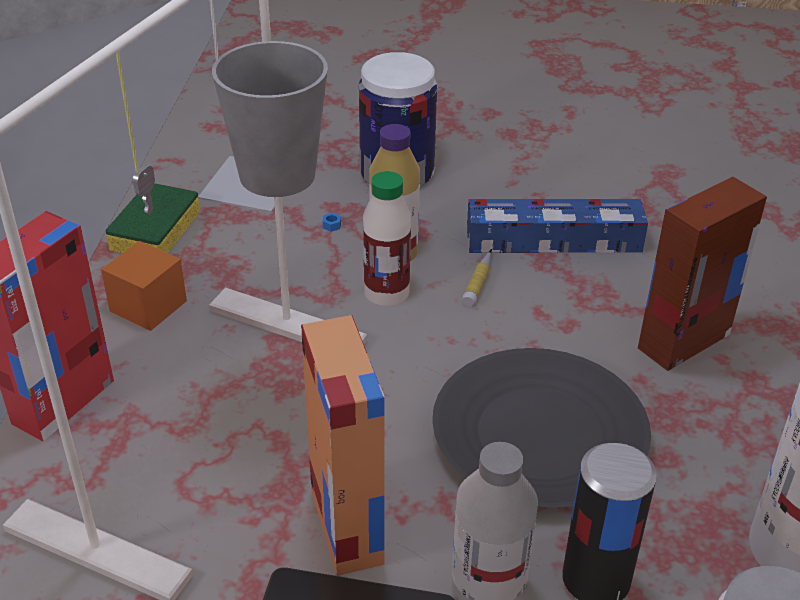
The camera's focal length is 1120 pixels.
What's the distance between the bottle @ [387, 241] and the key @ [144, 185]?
12.9 inches
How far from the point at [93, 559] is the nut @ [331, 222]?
18.7 inches
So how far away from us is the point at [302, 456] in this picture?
38.2 inches
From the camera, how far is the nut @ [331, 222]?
47.7 inches
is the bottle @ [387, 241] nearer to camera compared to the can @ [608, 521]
no
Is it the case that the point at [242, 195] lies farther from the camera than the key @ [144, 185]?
yes
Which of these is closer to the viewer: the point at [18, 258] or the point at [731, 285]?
the point at [18, 258]
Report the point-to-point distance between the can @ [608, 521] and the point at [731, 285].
13.6 inches
